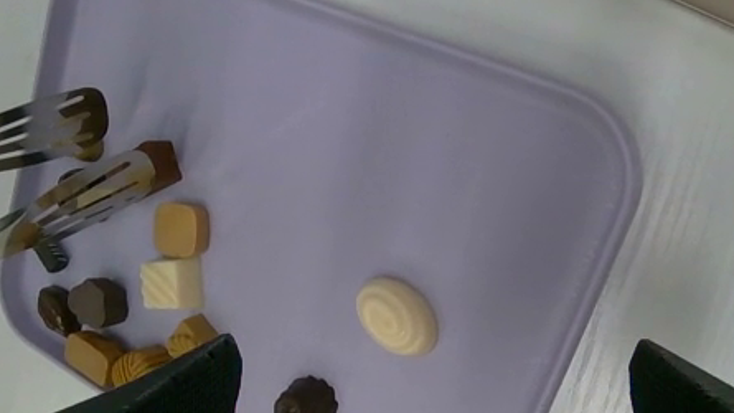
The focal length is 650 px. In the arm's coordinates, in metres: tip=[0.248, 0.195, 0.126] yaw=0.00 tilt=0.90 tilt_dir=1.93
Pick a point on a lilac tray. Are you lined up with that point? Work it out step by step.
Lilac tray: at (355, 149)
Going straight down, the gripper lands at: (552, 310)
Gap right in the image ≈ -0.086 m
Gap up in the image ≈ 0.065 m
Image right, in the arm's axes = (cos(yaw), sin(yaw)) = (cos(0.00), sin(0.00)) = (1.000, 0.000)
Image up, in the arm's axes = (-sin(yaw), cos(yaw)) = (0.000, 1.000)
Move = gap right × image right + gap up × image up = -0.086 × (1.000, 0.000) + 0.065 × (0.000, 1.000) = (-0.086, 0.065) m
New position = tip + move = (0.248, 0.195) + (-0.086, 0.065) = (0.162, 0.260) m
Distance to move = √((-0.086)² + 0.065²) = 0.108 m
Lined up (within 0.02 m)? 0.108 ≥ 0.02, so no
